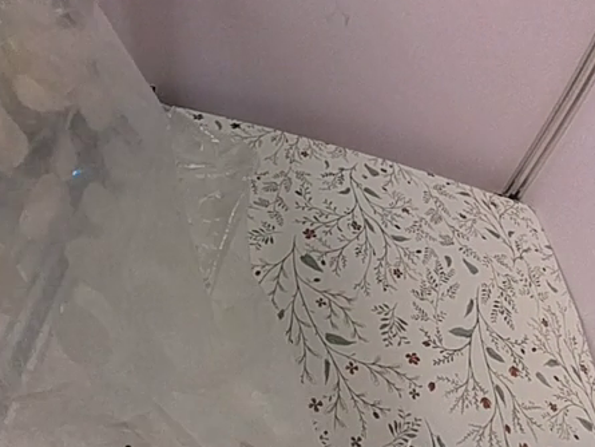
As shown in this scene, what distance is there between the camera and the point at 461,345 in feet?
1.72

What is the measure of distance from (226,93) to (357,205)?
30.7cm

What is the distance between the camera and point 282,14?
0.67 meters

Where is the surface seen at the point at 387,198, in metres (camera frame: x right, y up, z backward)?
(0.139, 0.038, -0.698)

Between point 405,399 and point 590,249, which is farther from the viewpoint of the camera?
point 590,249

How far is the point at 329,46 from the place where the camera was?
0.71 m

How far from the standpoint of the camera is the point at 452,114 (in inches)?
30.74

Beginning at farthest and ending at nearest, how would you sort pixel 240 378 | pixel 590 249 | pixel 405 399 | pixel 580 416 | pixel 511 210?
pixel 511 210, pixel 590 249, pixel 580 416, pixel 405 399, pixel 240 378

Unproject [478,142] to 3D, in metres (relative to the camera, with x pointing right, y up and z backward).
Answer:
(0.346, 0.155, -0.819)

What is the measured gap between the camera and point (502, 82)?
0.73 m

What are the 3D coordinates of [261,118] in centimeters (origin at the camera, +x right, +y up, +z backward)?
(-6.3, 18.8, -80.0)

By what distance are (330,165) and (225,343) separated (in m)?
0.38

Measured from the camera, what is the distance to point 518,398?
19.10 inches

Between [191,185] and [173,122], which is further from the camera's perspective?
[173,122]

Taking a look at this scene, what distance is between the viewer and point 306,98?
77.1 cm

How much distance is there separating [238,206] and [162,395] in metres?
0.29

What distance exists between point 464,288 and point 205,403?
1.281 feet

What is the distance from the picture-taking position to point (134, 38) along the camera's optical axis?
691mm

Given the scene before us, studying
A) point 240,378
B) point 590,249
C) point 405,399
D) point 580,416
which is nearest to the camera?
point 240,378

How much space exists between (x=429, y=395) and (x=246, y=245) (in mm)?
275

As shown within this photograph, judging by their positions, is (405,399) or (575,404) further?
(575,404)

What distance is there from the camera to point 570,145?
736mm

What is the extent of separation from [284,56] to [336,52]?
0.282 feet
